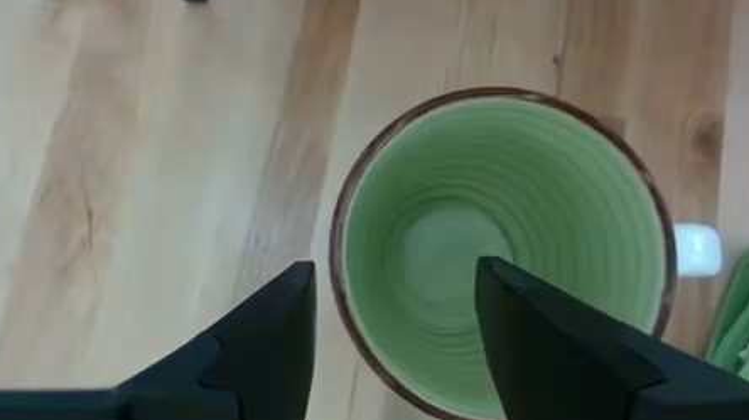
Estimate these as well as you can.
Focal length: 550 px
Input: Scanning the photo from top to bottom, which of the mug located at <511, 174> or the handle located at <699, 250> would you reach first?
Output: the mug
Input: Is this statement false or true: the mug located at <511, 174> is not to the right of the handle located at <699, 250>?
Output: true
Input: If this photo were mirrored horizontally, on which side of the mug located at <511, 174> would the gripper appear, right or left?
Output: right
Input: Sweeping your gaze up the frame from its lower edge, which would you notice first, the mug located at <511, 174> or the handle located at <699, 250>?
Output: the handle
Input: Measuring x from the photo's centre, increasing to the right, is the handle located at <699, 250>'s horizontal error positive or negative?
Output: positive
